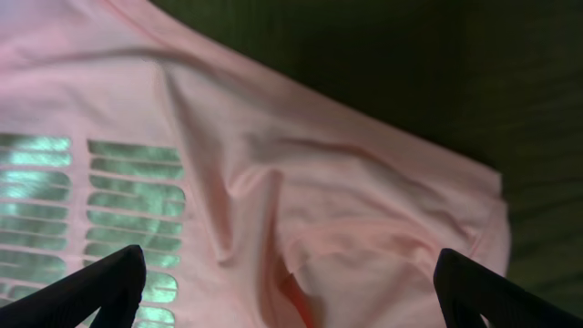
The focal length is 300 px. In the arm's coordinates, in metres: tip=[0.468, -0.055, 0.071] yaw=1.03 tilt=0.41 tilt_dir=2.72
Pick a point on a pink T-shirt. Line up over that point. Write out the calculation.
Pink T-shirt: pixel (292, 209)
Going straight down, the gripper lands at: (296, 219)
Offset right in the picture ≈ -0.001 m
Offset up in the picture ≈ 0.006 m
Picture right, in the arm's axes = (cos(yaw), sin(yaw)) = (cos(1.03), sin(1.03)) = (0.515, 0.857)
Picture up, in the arm's axes = (-sin(yaw), cos(yaw)) = (-0.857, 0.515)
Move = offset right × picture right + offset up × picture up = -0.001 × (0.515, 0.857) + 0.006 × (-0.857, 0.515) = (-0.006, 0.002) m
Target = tip + move = (0.468, -0.055) + (-0.006, 0.002) = (0.462, -0.053) m
Length of the move = √((-0.006)² + 0.002²) = 0.006 m
Lined up before the move (within 0.02 m)? 0.006 < 0.02, so yes
